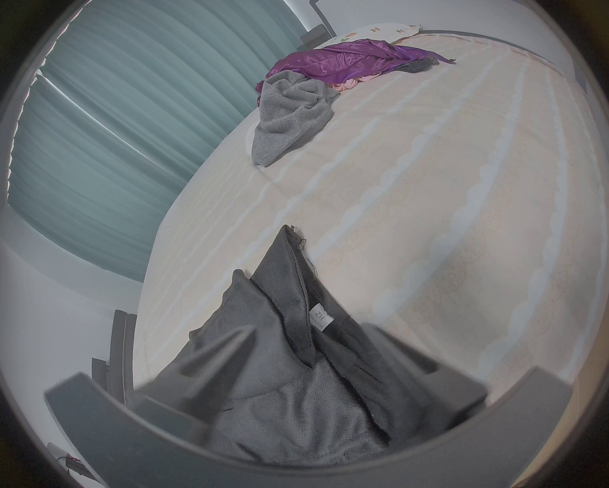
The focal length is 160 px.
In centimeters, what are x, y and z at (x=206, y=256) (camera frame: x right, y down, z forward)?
(-18.3, 2.3, 28.0)

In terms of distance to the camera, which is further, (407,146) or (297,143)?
(297,143)

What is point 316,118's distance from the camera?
0.236 m

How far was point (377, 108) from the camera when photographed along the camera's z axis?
0.199 meters

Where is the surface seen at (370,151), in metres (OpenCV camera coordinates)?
(0.079, -0.109, 0.170)

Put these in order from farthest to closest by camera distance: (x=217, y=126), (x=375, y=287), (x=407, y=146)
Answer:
(x=217, y=126) > (x=407, y=146) > (x=375, y=287)

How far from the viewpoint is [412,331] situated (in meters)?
0.088

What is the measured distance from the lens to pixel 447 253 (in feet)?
0.312

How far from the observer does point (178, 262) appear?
37.2 cm

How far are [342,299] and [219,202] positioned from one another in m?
0.348

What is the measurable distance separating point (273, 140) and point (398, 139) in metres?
0.211

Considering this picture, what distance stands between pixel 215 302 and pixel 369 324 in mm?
204

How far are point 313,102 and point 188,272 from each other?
0.412 m

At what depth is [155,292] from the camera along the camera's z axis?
0.431 m

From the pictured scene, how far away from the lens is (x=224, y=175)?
1.426 ft

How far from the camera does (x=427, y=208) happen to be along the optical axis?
115 millimetres

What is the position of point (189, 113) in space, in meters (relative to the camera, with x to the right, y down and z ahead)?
(-0.918, -1.039, 0.923)

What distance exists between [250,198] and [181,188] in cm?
155.1

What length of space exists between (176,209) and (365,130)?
977 millimetres

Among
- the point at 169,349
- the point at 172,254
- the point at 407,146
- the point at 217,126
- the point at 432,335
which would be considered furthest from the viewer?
the point at 217,126

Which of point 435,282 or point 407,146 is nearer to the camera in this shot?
point 435,282

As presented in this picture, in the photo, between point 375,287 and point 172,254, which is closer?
point 375,287

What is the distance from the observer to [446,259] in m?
0.094
